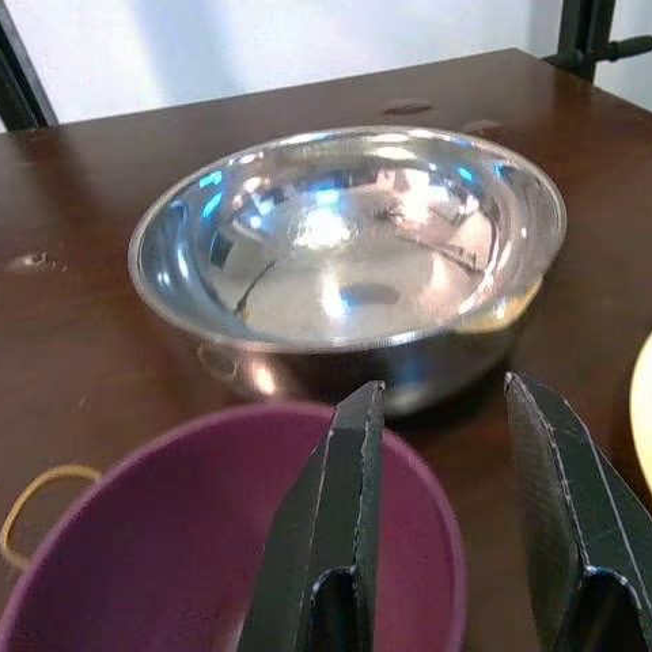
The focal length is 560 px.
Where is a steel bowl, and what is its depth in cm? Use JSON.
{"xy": [348, 260], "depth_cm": 29.6}
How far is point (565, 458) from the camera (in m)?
0.08
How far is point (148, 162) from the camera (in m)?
0.47
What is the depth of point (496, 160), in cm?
27.1
